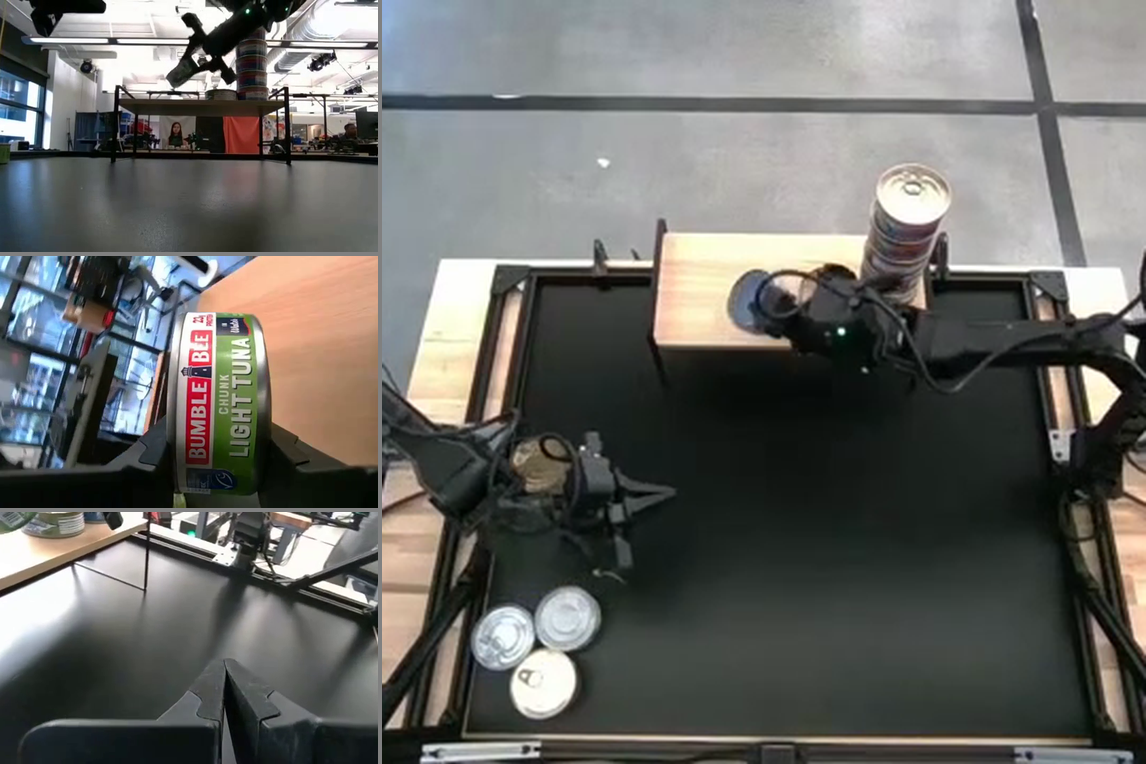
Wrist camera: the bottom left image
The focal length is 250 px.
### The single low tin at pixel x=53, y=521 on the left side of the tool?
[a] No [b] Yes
[b] Yes

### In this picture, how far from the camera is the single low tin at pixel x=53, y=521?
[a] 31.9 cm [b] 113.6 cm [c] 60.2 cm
[a] 31.9 cm

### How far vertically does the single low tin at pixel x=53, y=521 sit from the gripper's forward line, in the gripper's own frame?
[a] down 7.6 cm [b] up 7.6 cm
[b] up 7.6 cm

